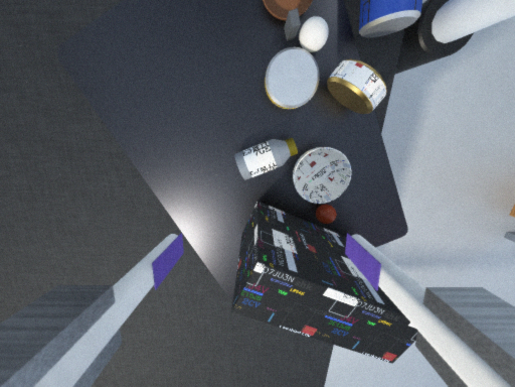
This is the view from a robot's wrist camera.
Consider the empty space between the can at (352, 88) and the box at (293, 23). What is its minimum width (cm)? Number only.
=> 8
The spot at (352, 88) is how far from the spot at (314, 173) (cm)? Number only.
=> 16
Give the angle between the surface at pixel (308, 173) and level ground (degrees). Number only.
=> 0
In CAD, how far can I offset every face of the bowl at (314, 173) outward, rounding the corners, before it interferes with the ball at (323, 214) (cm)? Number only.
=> 2
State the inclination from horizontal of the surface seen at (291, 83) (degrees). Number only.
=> 0
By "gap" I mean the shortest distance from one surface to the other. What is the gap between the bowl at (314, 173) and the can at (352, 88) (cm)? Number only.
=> 7
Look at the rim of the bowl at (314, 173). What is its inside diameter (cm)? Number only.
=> 10
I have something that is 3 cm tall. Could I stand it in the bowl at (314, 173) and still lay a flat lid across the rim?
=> yes
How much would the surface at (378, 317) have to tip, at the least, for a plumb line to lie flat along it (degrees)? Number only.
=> 90
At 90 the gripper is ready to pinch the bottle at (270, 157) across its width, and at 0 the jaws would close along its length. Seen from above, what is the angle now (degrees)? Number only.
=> 21
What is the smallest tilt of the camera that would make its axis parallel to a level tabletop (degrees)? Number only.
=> 71
